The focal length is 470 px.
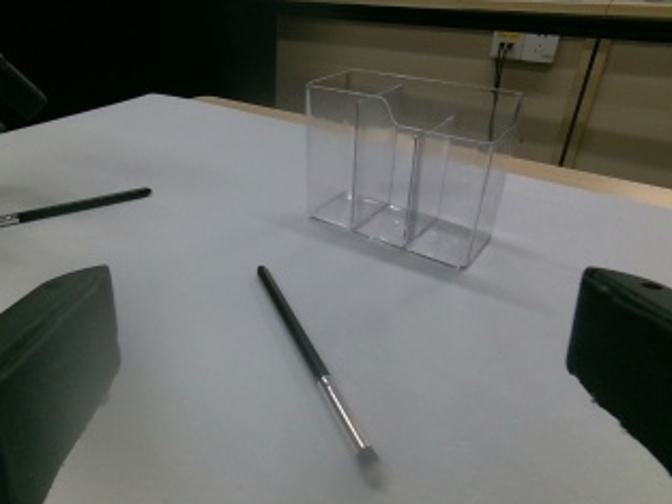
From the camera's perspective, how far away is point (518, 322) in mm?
262

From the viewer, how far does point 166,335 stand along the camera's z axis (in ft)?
0.80

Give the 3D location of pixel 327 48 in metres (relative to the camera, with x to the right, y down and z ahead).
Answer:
(-0.032, -0.710, 1.617)

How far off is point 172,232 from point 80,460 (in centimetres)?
18.4

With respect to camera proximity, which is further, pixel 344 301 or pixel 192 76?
pixel 192 76

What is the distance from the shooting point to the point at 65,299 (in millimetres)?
69

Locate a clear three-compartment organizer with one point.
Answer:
(408, 166)

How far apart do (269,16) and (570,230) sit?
1.22m

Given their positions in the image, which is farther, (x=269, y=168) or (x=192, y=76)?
(x=192, y=76)

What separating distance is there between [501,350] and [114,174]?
0.36 metres

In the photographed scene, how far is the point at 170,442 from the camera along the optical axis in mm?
189

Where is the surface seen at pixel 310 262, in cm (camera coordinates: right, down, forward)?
(-1.7, 0.7, 30.6)

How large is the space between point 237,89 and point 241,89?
0.070 ft

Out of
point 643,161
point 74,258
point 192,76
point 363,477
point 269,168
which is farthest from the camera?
point 643,161

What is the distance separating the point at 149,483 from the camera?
174 millimetres

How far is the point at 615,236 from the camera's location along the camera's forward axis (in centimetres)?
34.5

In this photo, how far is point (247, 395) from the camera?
0.696 feet

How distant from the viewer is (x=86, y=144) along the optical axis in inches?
19.18
